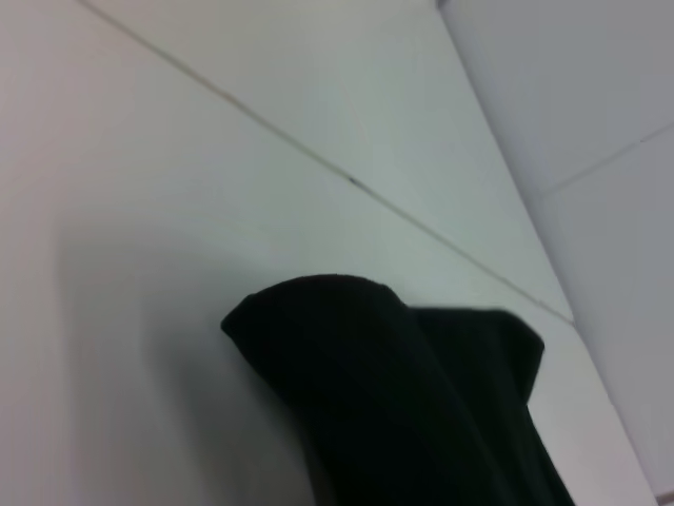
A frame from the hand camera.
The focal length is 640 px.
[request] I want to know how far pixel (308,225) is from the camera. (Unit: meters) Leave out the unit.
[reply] 0.336
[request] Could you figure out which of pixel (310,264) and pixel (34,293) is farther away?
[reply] pixel (310,264)
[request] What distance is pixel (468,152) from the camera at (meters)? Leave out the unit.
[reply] 0.725
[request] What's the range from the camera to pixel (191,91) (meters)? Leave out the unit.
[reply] 0.303
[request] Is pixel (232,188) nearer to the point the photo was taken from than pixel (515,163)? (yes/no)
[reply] yes
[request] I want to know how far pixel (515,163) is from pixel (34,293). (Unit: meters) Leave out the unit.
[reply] 0.795
